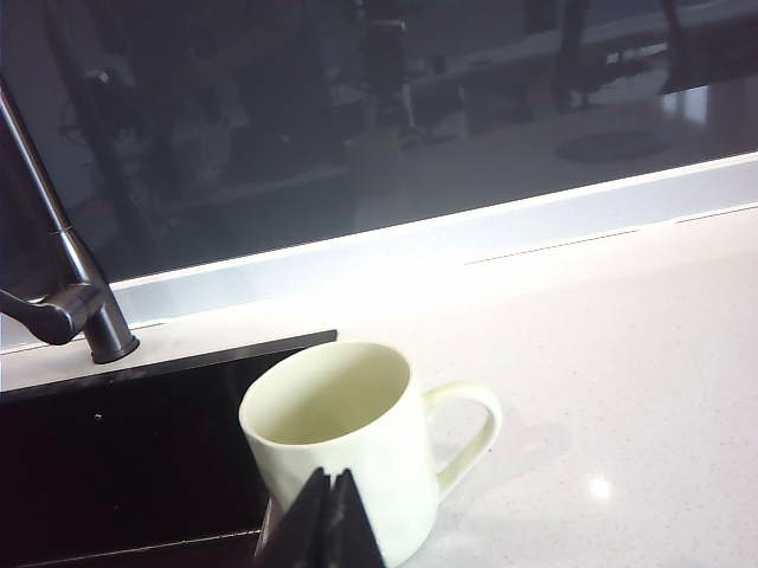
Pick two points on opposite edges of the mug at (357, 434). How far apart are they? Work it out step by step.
Physical size ≈ 11.7 cm
Opposite edges: (256, 381), (455, 486)
Size in pixels = sqrt((455 - 256)^2 + (486 - 381)^2) = 225 px
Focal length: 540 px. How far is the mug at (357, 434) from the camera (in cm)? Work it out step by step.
Depth = focal length * physical size / size in pixels = 540 * 11.7 / 225 = 28.1 cm
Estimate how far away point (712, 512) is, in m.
0.260
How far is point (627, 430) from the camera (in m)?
0.322
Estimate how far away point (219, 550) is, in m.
0.308
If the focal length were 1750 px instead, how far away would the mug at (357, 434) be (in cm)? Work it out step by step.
Depth = focal length * physical size / size in pixels = 1750 * 11.7 / 225 = 91.0 cm
